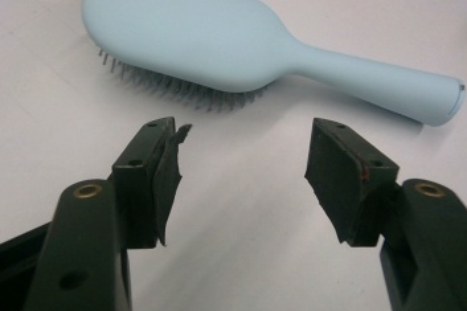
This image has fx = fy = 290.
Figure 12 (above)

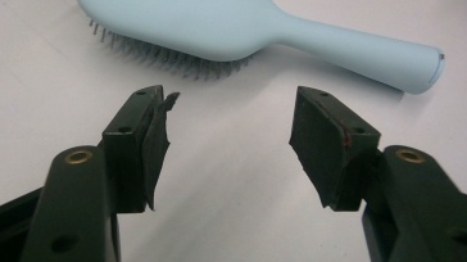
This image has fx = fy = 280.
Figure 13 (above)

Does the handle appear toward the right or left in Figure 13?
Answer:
Right.
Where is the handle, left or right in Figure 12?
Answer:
Right.
